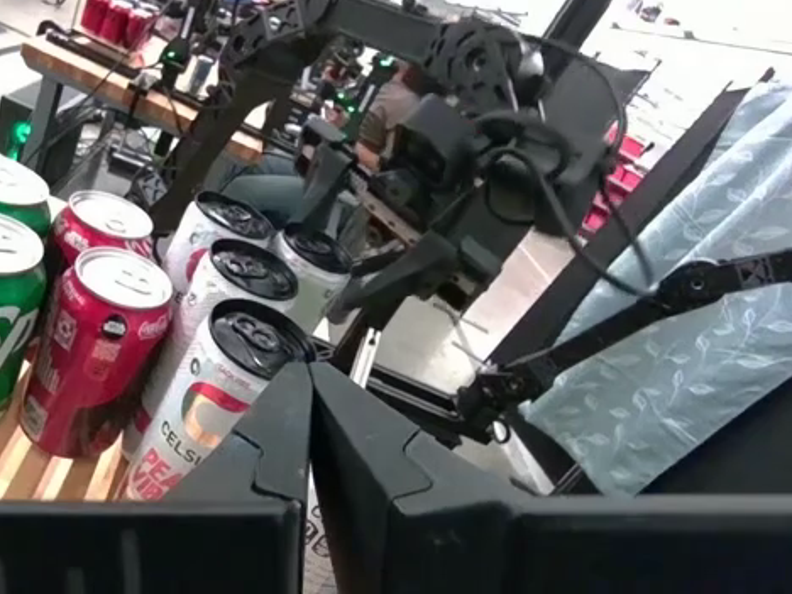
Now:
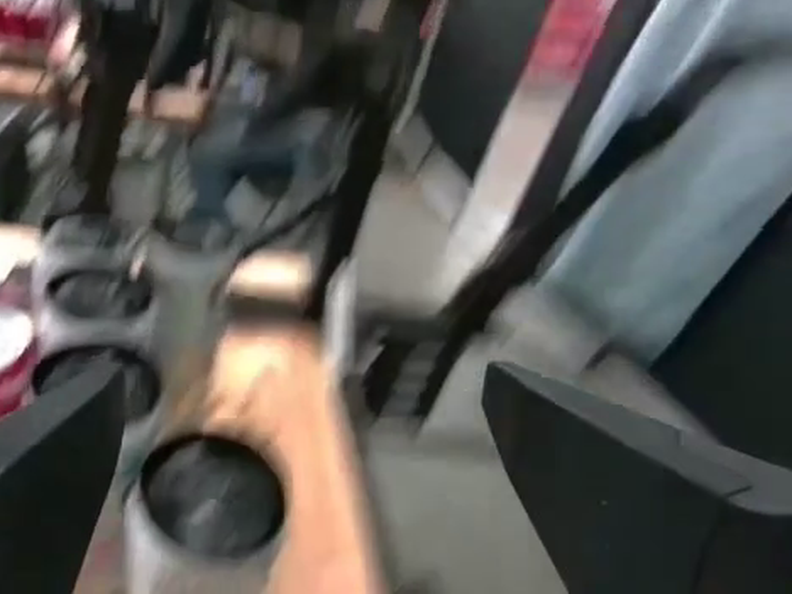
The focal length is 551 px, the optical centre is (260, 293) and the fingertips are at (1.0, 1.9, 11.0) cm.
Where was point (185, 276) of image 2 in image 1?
[311, 282]
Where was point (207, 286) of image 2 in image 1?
[326, 297]
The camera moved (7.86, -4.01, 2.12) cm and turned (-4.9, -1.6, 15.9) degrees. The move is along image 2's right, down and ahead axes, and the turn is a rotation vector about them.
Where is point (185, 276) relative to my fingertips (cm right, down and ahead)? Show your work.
In image 1: (311, 282)
Lens distortion: small
With the camera's turn undone = (311, 282) rotated by (4.9, 1.6, -15.9) degrees = (315, 219)
Shift in x = 315 − 185 = 130 px
Pixels from centre = 315 − 260 = 55 px
Depth = (focal length × move right − pixels from centre × move ahead) / shift = (551 × 7.86 − 55 × 2.12) / 130 = (4330.86 − 116.6) / 130 = 4214.26 / 130 = 32.4 cm
Right of the camera = (x − centre x) × depth / focal length = (185 − 260) × 32.4 / 551 = -4.4 cm
Down from the camera = (y − centre y) × depth / focal length = (276 − 293) × 32.4 / 551 = -1.0 cm
From the fingertips = (right, down, depth) − fingertips = (-4.4, -1.0, 32.4) − (1.0, 1.9, 11.0) = (-5.4, -2.9, 21.4) cm
Between the fingers? no
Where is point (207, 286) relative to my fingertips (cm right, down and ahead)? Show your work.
In image 1: (326, 297)
Lens distortion: small
With the camera's turn undone = (326, 297) rotated by (4.9, 1.6, -15.9) degrees = (334, 230)
Shift in x = 334 − 207 = 127 px
Pixels from centre = 334 − 260 = 74 px
Depth = (focal length × move right − pixels from centre × move ahead) / shift = (551 × 7.86 − 74 × 2.12) / 127 = (4330.86 − 156.88) / 127 = 4173.98 / 127 = 32.9 cm
Right of the camera = (x − centre x) × depth / focal length = (207 − 260) × 32.9 / 551 = -3.2 cm
Down from the camera = (y − centre y) × depth / focal length = (286 − 293) × 32.9 / 551 = -0.4 cm
From the fingertips = (right, down, depth) − fingertips = (-3.2, -0.4, 32.9) − (1.0, 1.9, 11.0) = (-4.2, -2.3, 21.9) cm
Between the fingers? no
